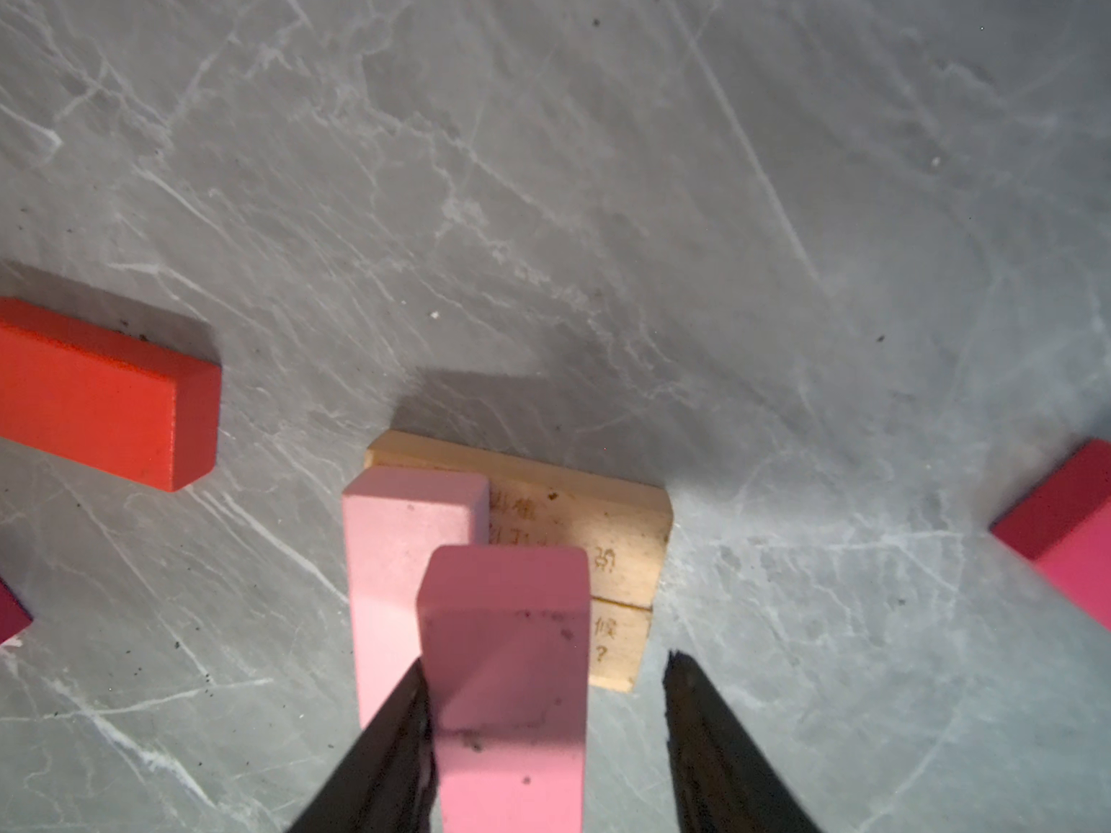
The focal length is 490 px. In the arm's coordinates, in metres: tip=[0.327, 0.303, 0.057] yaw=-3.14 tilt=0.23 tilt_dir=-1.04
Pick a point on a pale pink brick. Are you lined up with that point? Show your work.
Pale pink brick: at (402, 569)
Going straight down, the gripper lands at: (549, 681)
Offset right in the picture: about -0.034 m
Offset up in the picture: about 0.013 m
Picture right, in the arm's axes = (cos(yaw), sin(yaw)) = (cos(-3.14), sin(-3.14)) = (-1.000, -0.002)
Picture up, in the arm's axes = (-sin(yaw), cos(yaw)) = (0.002, -1.000)
Move = offset right * picture right + offset up * picture up = -0.034 * (-1.000, -0.002) + 0.013 * (0.002, -1.000) = (0.034, -0.013) m
Goal = tip + move = (0.327, 0.303) + (0.034, -0.013) = (0.361, 0.290) m
Distance to move = sqrt(0.034^2 + (-0.013)^2) = 0.036 m
Lined up (within 0.02 m)? 0.036 >= 0.02, so no
